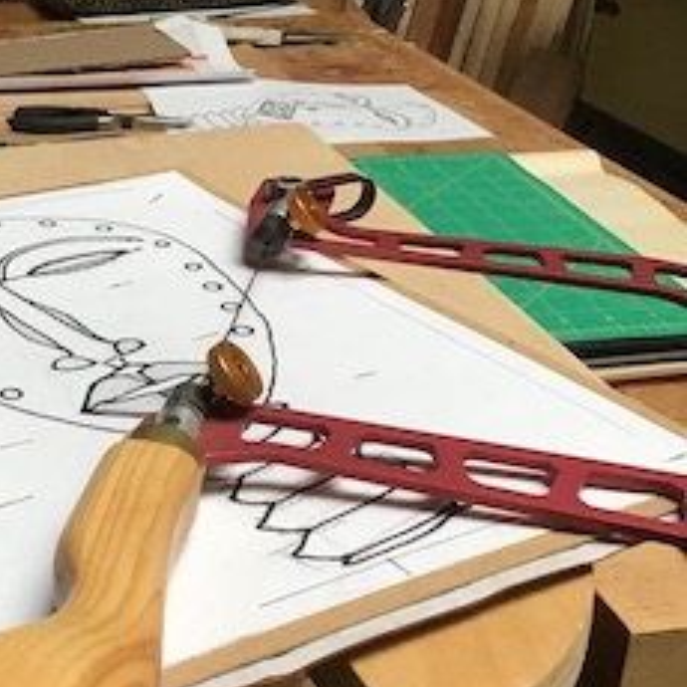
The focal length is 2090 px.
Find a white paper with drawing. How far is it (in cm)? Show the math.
Pixel: (321, 112)
Edge pixels: (147, 97), (485, 132)
Span in the image = √((485 − 147)² + (132 − 97)²) = 340 px
Real span ≈ 24.0 cm
Depth = focal length × real span ÷ span in the image = 2090 × 24.0 ÷ 340 = 147.5 cm
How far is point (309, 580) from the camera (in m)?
0.750
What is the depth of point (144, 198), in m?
1.045
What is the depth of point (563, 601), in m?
0.761
